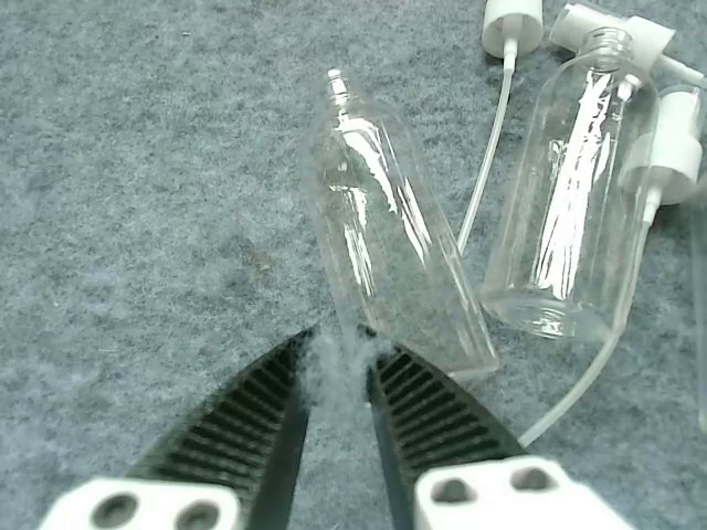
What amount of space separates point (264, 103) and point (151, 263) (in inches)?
3.03

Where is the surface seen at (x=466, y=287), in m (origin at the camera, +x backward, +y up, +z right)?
(-0.172, -0.008, 0.039)

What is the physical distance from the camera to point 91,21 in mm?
214

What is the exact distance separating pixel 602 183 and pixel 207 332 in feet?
0.460

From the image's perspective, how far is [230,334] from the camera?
172 millimetres

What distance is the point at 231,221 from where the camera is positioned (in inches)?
7.29

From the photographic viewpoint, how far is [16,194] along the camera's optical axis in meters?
0.189

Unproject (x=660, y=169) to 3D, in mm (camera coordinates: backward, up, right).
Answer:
(-172, 33, 105)

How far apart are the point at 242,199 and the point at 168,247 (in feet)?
0.105

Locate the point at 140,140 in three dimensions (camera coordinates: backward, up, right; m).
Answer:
(-0.196, 0.048, -0.083)

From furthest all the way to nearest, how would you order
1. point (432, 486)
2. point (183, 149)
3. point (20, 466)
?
point (183, 149)
point (20, 466)
point (432, 486)

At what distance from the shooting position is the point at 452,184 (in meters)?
0.190

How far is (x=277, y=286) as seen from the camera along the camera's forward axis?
178mm

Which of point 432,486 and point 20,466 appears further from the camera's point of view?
point 20,466

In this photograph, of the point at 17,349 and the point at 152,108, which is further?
the point at 152,108

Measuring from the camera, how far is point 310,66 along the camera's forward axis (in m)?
0.206

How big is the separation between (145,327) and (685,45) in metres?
0.244

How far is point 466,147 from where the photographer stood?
195 mm

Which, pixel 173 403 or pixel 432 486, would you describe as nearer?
pixel 432 486

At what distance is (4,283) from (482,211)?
17.5cm

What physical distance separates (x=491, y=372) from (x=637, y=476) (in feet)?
0.180

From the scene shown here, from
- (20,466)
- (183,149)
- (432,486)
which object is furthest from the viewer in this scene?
(183,149)

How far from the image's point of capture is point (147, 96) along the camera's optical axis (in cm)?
20.2
